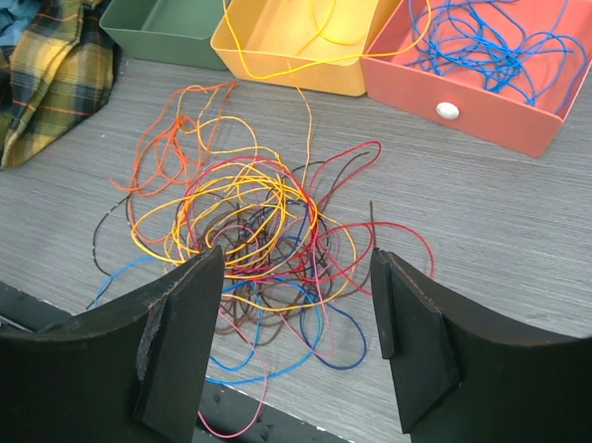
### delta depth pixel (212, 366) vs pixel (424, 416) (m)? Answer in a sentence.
The extra depth of pixel (212, 366) over pixel (424, 416) is 0.29 m.

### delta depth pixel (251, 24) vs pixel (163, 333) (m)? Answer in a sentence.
The extra depth of pixel (251, 24) over pixel (163, 333) is 0.40 m.

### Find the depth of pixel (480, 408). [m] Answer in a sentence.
The estimated depth of pixel (480, 408) from the camera is 0.06 m.

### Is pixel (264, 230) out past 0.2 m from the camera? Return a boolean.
True

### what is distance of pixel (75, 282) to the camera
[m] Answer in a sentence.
Along the camera's viewing axis, pixel (75, 282) is 0.46 m out.

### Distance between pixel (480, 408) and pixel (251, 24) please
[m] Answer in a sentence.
The segment joining pixel (480, 408) and pixel (251, 24) has a length of 0.52 m.

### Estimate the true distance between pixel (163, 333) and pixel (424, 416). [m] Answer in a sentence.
A straight line from pixel (163, 333) to pixel (424, 416) would be 0.06 m long.

